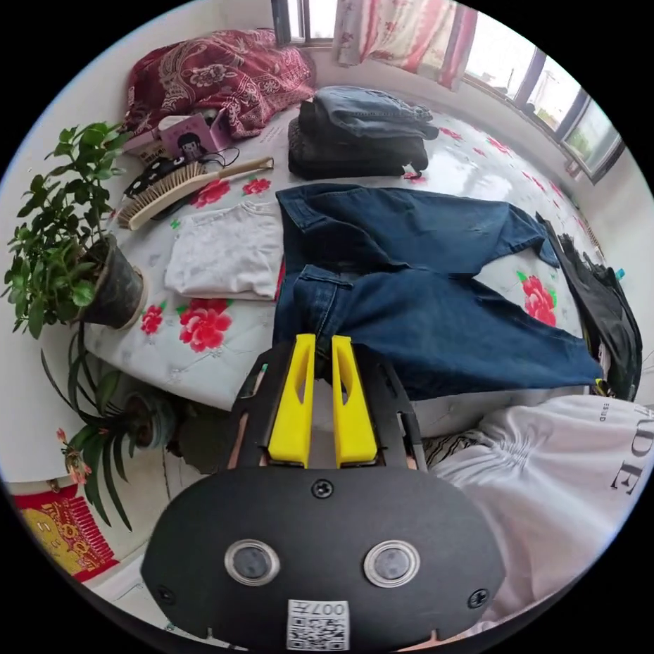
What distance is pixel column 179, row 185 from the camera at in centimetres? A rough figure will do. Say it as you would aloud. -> forty-six centimetres
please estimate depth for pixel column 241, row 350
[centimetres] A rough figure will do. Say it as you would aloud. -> forty-two centimetres
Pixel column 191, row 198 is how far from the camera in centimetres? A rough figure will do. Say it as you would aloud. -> fifty-three centimetres
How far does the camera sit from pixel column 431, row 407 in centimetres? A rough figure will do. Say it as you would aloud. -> thirty-eight centimetres
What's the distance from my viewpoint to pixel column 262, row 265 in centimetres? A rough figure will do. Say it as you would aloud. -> forty-three centimetres
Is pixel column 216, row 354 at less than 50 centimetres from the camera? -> yes
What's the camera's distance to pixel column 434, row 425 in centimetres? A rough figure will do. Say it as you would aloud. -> thirty-seven centimetres
